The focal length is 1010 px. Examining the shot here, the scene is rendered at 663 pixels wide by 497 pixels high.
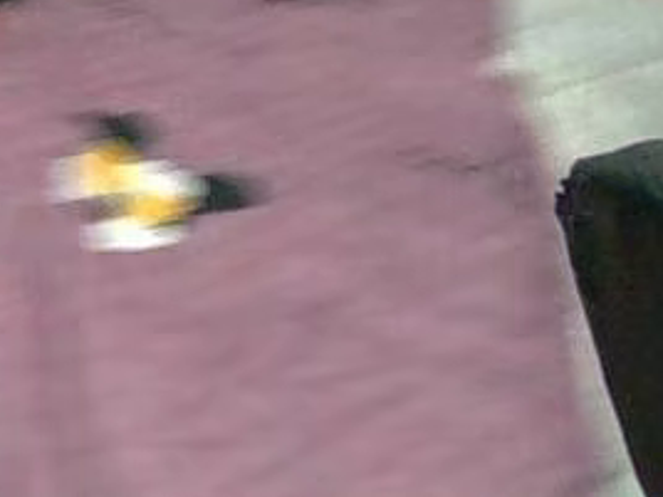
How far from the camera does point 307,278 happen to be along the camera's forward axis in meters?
0.613

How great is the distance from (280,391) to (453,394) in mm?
91

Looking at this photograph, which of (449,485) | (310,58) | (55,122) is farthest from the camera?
(310,58)

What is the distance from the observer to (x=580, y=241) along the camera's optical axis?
0.355 ft

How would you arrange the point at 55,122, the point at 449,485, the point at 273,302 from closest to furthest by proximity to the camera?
the point at 449,485 → the point at 273,302 → the point at 55,122

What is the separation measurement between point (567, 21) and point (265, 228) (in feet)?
1.591

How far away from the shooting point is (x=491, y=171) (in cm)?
72.9

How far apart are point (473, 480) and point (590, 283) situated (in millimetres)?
425

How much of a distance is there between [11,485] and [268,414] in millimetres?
134

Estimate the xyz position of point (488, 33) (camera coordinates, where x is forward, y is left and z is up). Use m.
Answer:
(0.876, -0.130, 0.183)

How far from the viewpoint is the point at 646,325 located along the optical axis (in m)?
0.095

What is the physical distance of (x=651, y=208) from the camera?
92 mm

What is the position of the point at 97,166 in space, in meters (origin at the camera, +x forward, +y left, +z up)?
(0.653, 0.155, 0.053)

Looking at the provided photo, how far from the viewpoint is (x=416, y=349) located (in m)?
0.581

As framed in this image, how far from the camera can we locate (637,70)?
3.066 feet

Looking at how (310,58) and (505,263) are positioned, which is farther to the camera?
(310,58)

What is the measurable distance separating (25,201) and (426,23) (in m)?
0.411

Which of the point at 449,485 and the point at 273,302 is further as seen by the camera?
the point at 273,302

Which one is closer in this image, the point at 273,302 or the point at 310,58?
the point at 273,302

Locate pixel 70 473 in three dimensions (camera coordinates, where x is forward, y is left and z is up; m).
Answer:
(0.475, 0.123, -0.105)

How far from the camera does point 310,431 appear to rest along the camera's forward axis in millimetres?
525

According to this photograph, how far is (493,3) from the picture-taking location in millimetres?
927
